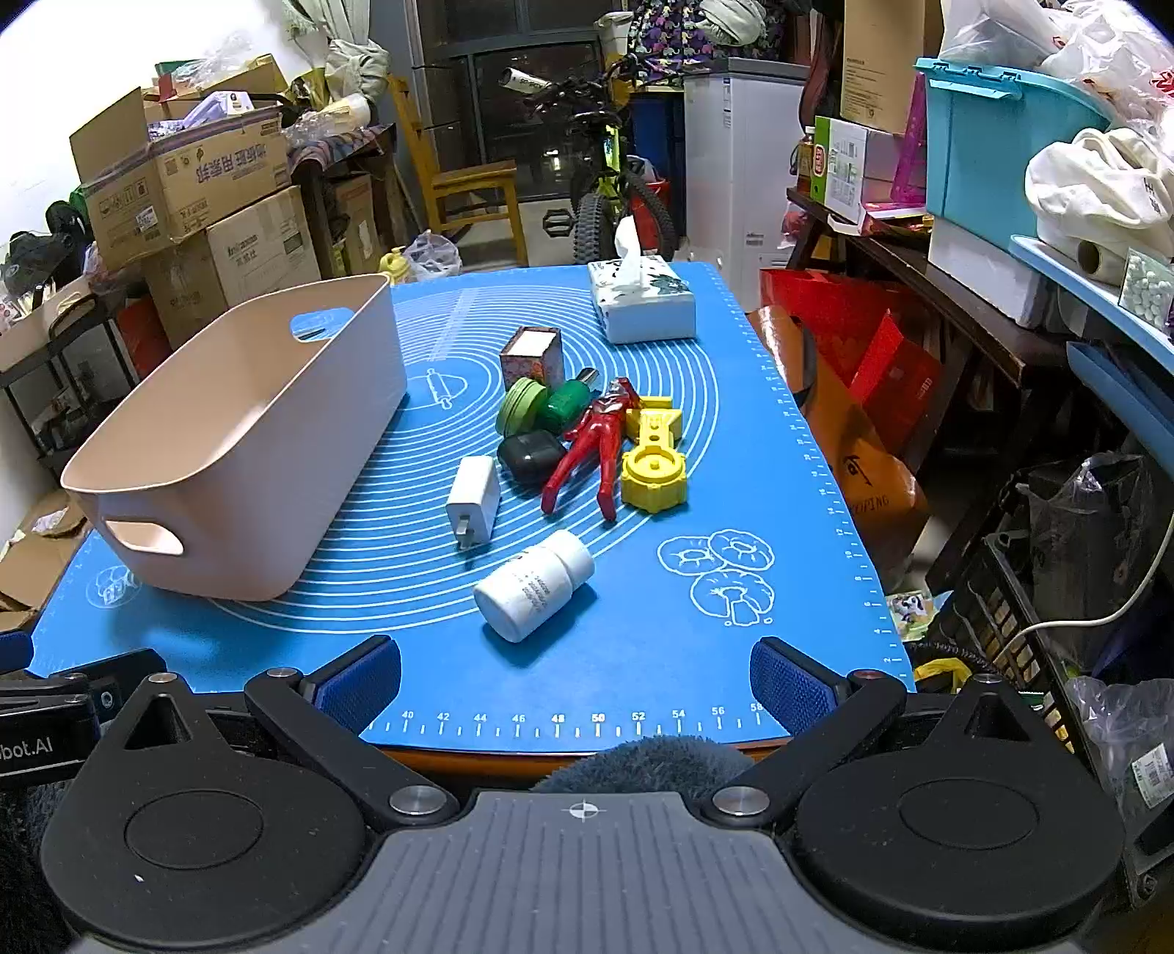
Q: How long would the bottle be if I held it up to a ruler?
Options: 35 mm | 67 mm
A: 67 mm
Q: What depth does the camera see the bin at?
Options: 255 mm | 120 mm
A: 255 mm
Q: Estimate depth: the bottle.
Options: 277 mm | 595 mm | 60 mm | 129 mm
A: 277 mm
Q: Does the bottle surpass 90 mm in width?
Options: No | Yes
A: No
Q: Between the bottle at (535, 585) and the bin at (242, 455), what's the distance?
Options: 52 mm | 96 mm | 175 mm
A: 175 mm
